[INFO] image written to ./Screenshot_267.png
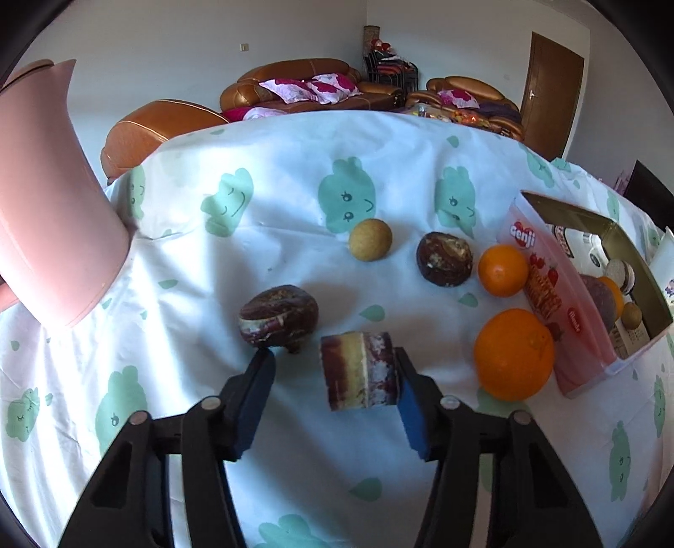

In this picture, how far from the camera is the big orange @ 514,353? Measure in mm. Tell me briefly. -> Close to 90 millimetres.
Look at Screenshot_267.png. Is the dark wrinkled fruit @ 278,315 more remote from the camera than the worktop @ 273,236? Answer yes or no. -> No
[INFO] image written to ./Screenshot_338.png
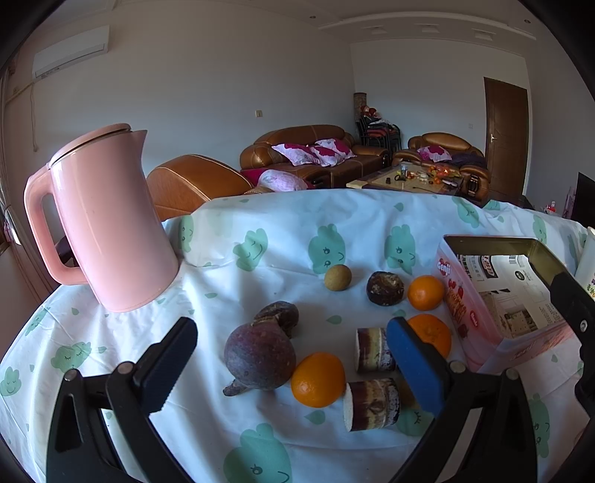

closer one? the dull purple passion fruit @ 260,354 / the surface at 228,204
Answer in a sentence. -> The dull purple passion fruit @ 260,354 is closer to the camera.
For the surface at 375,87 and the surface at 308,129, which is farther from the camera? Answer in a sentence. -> The surface at 375,87 is more distant.
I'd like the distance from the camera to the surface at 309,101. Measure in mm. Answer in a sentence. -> I'd say 2923 millimetres.
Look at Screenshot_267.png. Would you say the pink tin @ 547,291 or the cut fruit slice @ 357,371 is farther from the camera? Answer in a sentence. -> The pink tin is the more distant one.
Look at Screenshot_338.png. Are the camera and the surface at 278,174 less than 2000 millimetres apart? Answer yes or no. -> Yes
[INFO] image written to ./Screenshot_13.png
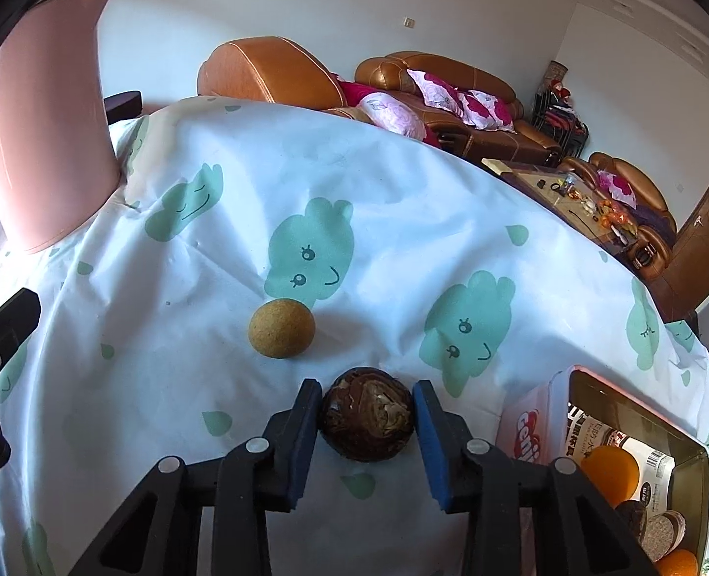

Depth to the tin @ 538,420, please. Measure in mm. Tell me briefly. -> Roughly 98 millimetres from the viewpoint.
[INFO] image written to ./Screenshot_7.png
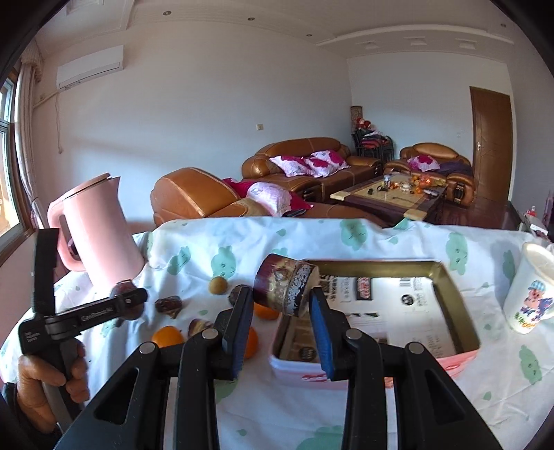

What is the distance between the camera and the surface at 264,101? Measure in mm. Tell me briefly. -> Somewhere near 2563 millimetres.
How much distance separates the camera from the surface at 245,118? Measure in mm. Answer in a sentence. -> It's roughly 2470 millimetres from the lens.
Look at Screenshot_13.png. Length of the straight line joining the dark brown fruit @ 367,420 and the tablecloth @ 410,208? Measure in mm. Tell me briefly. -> 104 millimetres or so.
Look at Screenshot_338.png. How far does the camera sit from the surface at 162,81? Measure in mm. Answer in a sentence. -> I'd estimate 1467 millimetres.
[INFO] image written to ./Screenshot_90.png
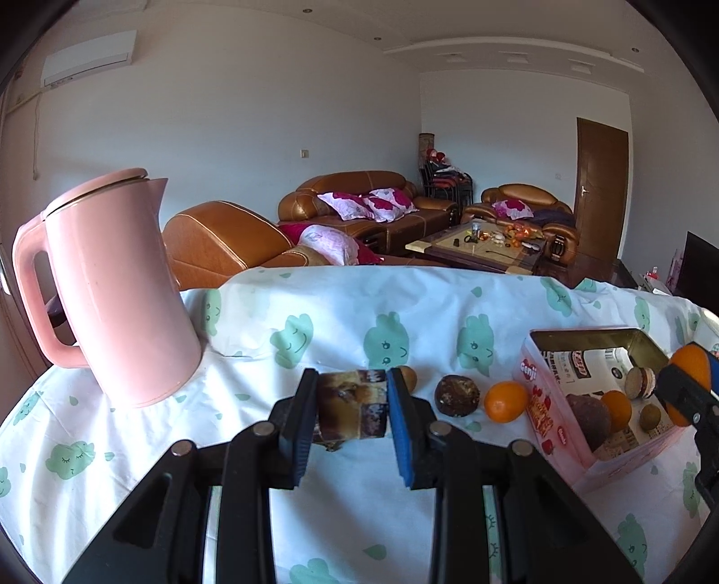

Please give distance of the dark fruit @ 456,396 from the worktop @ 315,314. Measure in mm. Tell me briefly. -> About 157 millimetres.
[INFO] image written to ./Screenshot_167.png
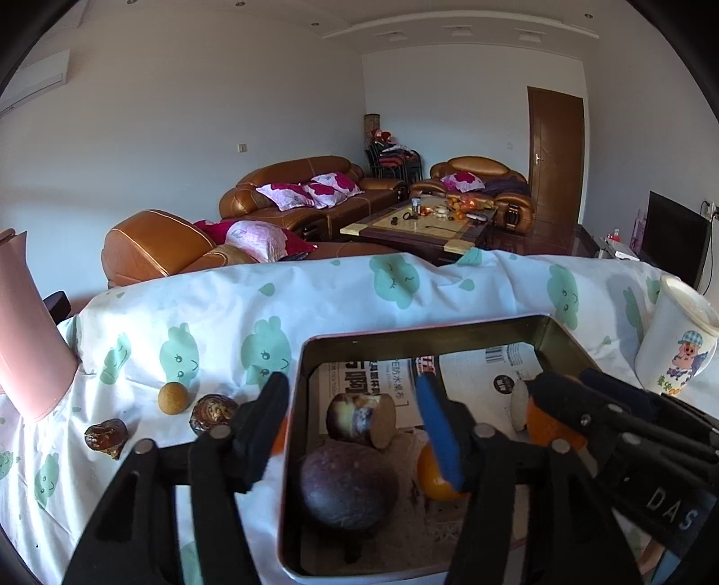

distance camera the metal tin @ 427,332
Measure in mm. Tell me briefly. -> Around 193 millimetres.
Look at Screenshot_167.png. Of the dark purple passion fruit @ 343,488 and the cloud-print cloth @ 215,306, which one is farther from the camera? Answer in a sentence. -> The cloud-print cloth, it's more distant.
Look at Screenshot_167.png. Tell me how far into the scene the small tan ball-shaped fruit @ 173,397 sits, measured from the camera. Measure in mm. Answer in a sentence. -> The depth is 178 millimetres.
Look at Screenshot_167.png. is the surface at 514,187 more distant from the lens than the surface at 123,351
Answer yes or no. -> Yes
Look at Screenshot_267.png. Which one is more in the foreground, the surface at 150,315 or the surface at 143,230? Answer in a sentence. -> The surface at 150,315 sits closer.
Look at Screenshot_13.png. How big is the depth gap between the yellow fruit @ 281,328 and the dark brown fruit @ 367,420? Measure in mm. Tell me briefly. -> Just about 22 millimetres.
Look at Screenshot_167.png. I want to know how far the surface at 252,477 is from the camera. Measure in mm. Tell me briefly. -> Around 70 millimetres.
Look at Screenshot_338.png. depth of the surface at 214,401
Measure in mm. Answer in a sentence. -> The depth is 135 millimetres.
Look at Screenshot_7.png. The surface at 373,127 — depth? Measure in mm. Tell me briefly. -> Roughly 3700 millimetres.
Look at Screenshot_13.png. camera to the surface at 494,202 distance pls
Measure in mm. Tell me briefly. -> 144 millimetres or so.
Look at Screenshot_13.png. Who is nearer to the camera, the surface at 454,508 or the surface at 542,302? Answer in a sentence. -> That would be the surface at 454,508.
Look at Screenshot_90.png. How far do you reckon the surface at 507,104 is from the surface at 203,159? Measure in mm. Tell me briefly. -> Close to 4189 millimetres.
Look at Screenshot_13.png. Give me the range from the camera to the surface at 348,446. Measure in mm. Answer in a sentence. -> It's roughly 100 millimetres from the lens.
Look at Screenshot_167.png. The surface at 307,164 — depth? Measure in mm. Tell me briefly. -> Close to 2804 millimetres.
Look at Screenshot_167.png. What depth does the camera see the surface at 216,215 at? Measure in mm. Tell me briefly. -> Estimated at 2295 millimetres.
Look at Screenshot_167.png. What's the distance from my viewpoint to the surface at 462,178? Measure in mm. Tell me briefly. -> Roughly 3007 millimetres.
